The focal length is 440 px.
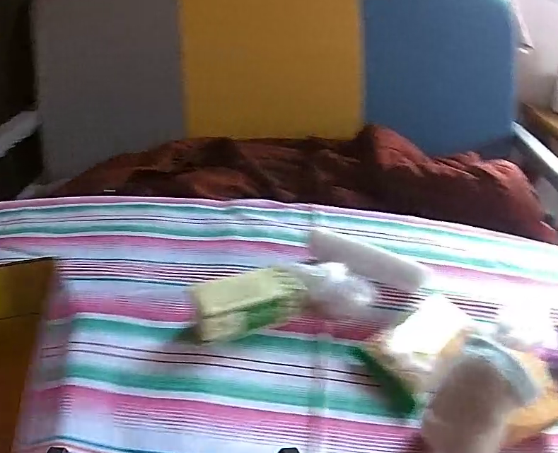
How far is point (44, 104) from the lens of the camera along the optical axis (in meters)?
0.93

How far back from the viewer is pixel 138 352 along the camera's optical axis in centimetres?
27.7

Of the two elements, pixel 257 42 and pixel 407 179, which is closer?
pixel 407 179

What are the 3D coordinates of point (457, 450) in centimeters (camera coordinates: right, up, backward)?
(10.3, -11.0, -19.9)

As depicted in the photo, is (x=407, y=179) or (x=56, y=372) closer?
(x=56, y=372)

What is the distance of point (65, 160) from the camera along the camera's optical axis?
978 millimetres

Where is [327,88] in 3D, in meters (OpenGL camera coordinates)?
(0.114, 0.295, -0.895)

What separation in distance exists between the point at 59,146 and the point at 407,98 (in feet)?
2.65

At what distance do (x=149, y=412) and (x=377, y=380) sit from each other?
0.15 meters

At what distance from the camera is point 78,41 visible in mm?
886

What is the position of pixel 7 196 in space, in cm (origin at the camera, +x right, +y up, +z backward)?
(-70.7, 11.5, -100.4)

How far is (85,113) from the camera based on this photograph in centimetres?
93.6

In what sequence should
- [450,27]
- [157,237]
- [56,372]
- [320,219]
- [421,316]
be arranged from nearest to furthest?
[56,372]
[421,316]
[157,237]
[320,219]
[450,27]

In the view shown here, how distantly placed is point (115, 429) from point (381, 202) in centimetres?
54.1

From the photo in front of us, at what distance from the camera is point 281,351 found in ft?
0.94

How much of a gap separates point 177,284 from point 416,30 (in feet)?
2.65

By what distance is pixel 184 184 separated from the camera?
0.65 meters

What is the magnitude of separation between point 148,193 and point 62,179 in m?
0.49

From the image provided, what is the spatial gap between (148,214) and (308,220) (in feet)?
0.54

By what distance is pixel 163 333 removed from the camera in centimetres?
29.3

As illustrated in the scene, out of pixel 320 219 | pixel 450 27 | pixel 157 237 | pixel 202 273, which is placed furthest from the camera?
pixel 450 27

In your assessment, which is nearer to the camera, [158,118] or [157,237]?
[157,237]

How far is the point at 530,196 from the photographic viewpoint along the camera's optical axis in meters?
0.49
